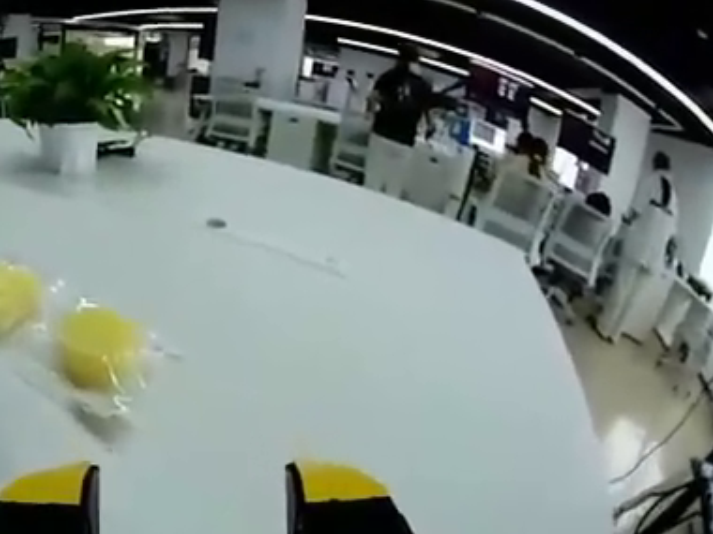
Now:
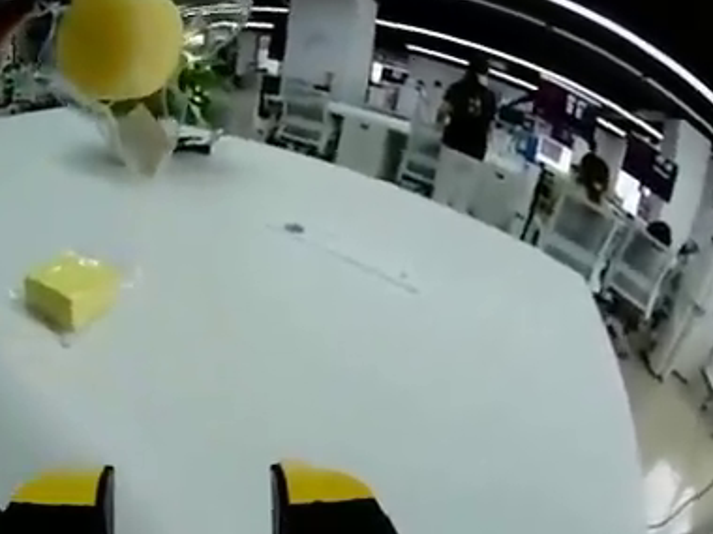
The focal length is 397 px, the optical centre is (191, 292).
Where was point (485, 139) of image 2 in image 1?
[415, 126]
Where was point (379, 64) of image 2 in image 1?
[310, 58]
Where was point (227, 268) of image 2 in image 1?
[152, 265]
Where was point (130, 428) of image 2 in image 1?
[60, 426]
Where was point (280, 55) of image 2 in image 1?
[210, 54]
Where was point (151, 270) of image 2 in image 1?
[76, 272]
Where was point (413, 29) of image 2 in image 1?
[343, 22]
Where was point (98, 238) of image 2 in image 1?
[24, 245]
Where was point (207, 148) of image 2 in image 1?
[131, 151]
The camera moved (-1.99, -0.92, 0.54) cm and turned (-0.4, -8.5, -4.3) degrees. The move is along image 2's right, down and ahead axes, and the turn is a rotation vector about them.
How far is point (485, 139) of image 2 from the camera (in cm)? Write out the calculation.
Same point in image 1: (415, 126)
Lens distortion: too large to triangulate
Depth by eye: about 200.9 cm
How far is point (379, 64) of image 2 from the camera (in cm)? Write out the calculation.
Same point in image 1: (310, 58)
Lens distortion: too large to triangulate
Depth by eye: about 477.9 cm
